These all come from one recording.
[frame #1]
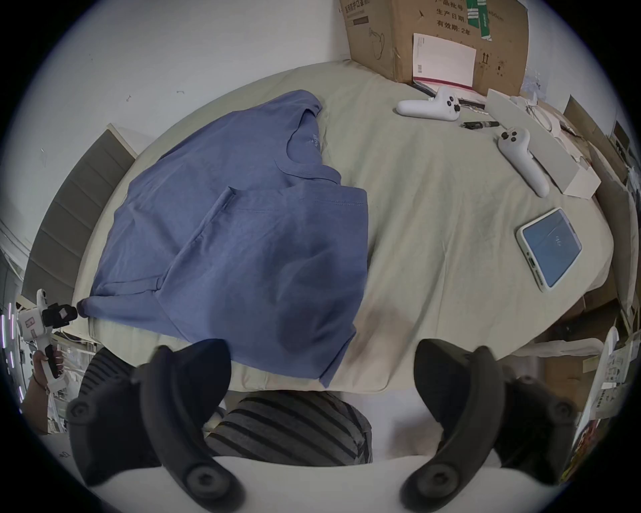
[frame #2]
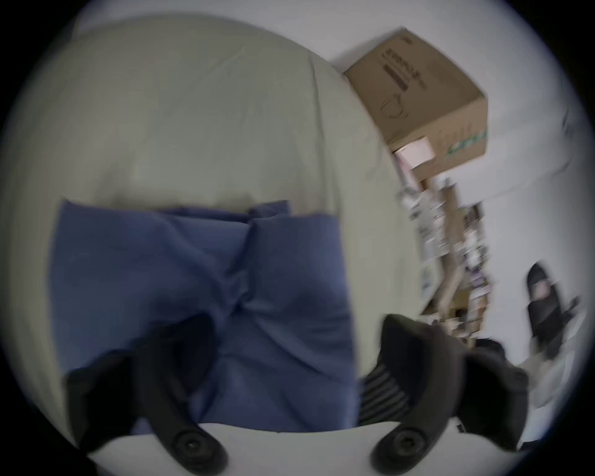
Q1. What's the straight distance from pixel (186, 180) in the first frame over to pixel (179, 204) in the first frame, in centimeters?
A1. 6.6 centimeters

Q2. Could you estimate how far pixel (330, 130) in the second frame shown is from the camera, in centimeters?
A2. 27.5 centimeters

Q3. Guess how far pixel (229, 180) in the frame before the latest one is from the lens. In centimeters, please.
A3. 23.2 centimeters

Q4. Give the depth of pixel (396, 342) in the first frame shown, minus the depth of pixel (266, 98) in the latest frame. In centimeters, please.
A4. -6.2 centimeters

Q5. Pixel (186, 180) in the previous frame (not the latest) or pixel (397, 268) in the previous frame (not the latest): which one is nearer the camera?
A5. pixel (397, 268) in the previous frame (not the latest)

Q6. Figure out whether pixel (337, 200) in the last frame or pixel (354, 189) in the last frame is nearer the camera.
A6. pixel (337, 200) in the last frame

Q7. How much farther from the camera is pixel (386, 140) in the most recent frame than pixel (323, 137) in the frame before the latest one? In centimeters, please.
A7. 32.8 centimeters

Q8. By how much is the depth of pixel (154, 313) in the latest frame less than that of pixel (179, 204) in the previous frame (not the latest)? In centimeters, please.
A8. 15.5 centimeters

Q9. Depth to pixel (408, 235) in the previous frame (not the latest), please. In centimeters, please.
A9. 15.3 centimeters

